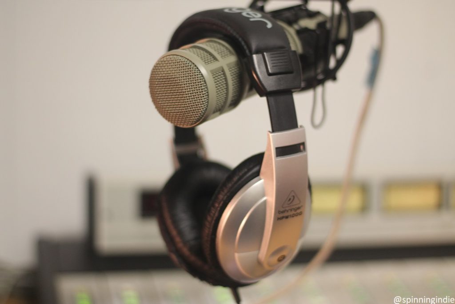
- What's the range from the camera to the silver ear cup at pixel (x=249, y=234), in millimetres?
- Roughly 588 millimetres.
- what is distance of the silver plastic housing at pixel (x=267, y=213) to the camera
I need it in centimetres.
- Depth: 58.4 centimetres.
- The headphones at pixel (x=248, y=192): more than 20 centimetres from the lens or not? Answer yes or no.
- Yes.
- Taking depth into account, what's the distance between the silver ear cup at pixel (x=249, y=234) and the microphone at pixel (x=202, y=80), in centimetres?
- About 11.7 centimetres.
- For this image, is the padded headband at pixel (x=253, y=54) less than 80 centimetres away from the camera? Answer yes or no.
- Yes.
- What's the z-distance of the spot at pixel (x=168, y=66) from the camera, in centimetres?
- The spot at pixel (x=168, y=66) sits about 55.8 centimetres away.
